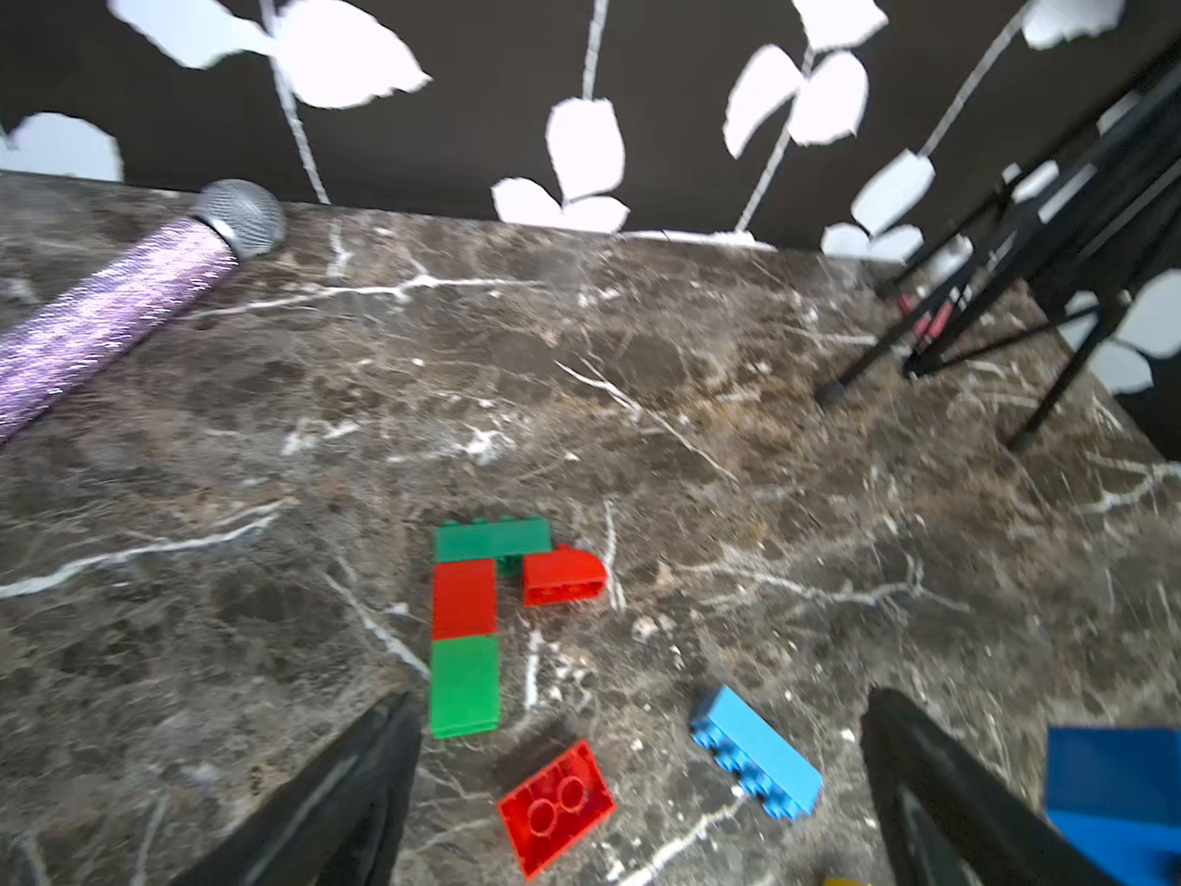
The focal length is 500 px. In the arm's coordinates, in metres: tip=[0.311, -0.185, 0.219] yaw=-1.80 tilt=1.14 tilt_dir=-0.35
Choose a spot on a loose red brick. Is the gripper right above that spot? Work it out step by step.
Loose red brick: at (558, 806)
Where the gripper would land: (534, 788)
Error right in the picture ~ 0.013 m
Error up in the picture ~ -0.006 m
Picture right, in the arm's axes = (cos(yaw), sin(yaw)) = (cos(-1.80), sin(-1.80)) = (-0.227, -0.974)
Picture up, in the arm's axes = (-sin(yaw), cos(yaw)) = (0.974, -0.227)
Move = error right * picture right + error up * picture up = 0.013 * (-0.227, -0.974) + (-0.006) * (0.974, -0.227) = (-0.009, -0.011) m
Target = tip + move = (0.311, -0.185) + (-0.009, -0.011) = (0.302, -0.196) m
Length of the move = sqrt((-0.009)**2 + (-0.011)**2) = 0.014 m
Lined up (within 0.02 m)? 0.014 < 0.02, so yes
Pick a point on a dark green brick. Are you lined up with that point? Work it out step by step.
Dark green brick: at (491, 537)
Where the gripper would land: (534, 788)
Error right in the picture ~ -0.038 m
Error up in the picture ~ 0.111 m
Picture right, in the arm's axes = (cos(yaw), sin(yaw)) = (cos(-1.80), sin(-1.80)) = (-0.227, -0.974)
Picture up, in the arm's axes = (-sin(yaw), cos(yaw)) = (0.974, -0.227)
Move = error right * picture right + error up * picture up = -0.038 * (-0.227, -0.974) + 0.111 * (0.974, -0.227) = (0.117, 0.012) m
Target = tip + move = (0.311, -0.185) + (0.117, 0.012) = (0.428, -0.173) m
Length of the move = sqrt(0.117**2 + 0.012**2) = 0.118 m
Lined up (within 0.02 m)? 0.118 >= 0.02, so no
